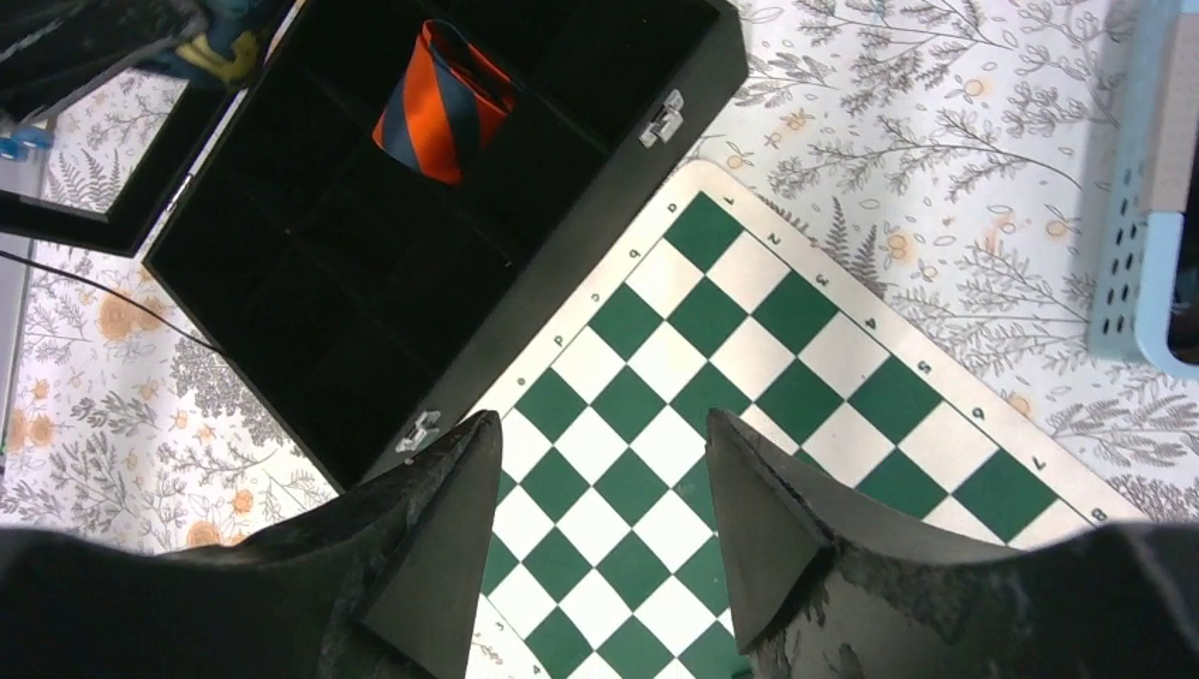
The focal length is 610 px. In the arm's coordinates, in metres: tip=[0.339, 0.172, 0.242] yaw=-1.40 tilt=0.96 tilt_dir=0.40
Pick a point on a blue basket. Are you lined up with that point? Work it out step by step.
Blue basket: at (1143, 239)
Spot straight below the gripper: (725, 394)
Offset right in the image ≈ 0.181 m
Offset up in the image ≈ 0.065 m
Image right, in the arm's axes = (cos(yaw), sin(yaw)) = (cos(-1.40), sin(-1.40)) = (0.170, -0.985)
Image up, in the arm's axes = (-sin(yaw), cos(yaw)) = (0.985, 0.170)
Move = offset right * image right + offset up * image up = 0.181 * (0.170, -0.985) + 0.065 * (0.985, 0.170) = (0.095, -0.167) m
Goal = tip + move = (0.339, 0.172) + (0.095, -0.167) = (0.434, 0.005) m
Distance to move = sqrt(0.095^2 + (-0.167)^2) = 0.192 m
Lined up (within 0.02 m)? 0.192 >= 0.02, so no
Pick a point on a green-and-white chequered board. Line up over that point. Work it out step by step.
Green-and-white chequered board: at (717, 318)
Spot straight below the gripper: (725, 394)
Offset right in the image ≈ -0.003 m
Offset up in the image ≈ 0.046 m
Image right, in the arm's axes = (cos(yaw), sin(yaw)) = (cos(-1.40), sin(-1.40)) = (0.170, -0.985)
Image up, in the arm's axes = (-sin(yaw), cos(yaw)) = (0.985, 0.170)
Move = offset right * image right + offset up * image up = -0.003 * (0.170, -0.985) + 0.046 * (0.985, 0.170) = (0.045, 0.011) m
Goal = tip + move = (0.339, 0.172) + (0.045, 0.011) = (0.384, 0.183) m
Distance to move = sqrt(0.045^2 + 0.011^2) = 0.046 m
Already lined up (within 0.02 m)? 0.046 >= 0.02, so no
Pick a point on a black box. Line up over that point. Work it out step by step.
Black box: at (372, 282)
Spot straight below the gripper: (725, 394)
Offset right in the image ≈ -0.220 m
Offset up in the image ≈ 0.073 m
Image right, in the arm's axes = (cos(yaw), sin(yaw)) = (cos(-1.40), sin(-1.40)) = (0.170, -0.985)
Image up, in the arm's axes = (-sin(yaw), cos(yaw)) = (0.985, 0.170)
Move = offset right * image right + offset up * image up = -0.220 * (0.170, -0.985) + 0.073 * (0.985, 0.170) = (0.035, 0.229) m
Goal = tip + move = (0.339, 0.172) + (0.035, 0.229) = (0.374, 0.401) m
Distance to move = sqrt(0.035^2 + 0.229^2) = 0.232 m
Already lined up (within 0.02 m)? 0.232 >= 0.02, so no
